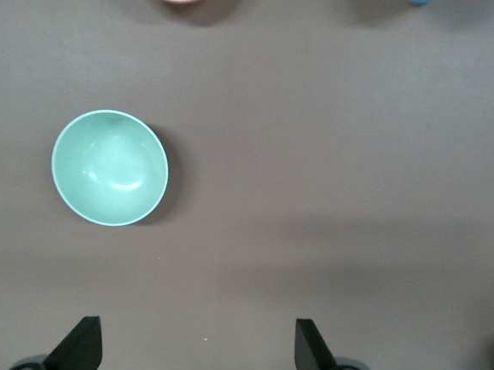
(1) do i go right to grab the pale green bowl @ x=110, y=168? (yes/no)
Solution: No
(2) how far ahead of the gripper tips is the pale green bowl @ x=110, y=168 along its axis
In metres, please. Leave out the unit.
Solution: 0.28
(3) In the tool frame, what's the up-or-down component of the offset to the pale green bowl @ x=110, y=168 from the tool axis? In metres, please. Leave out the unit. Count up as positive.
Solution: 0.08
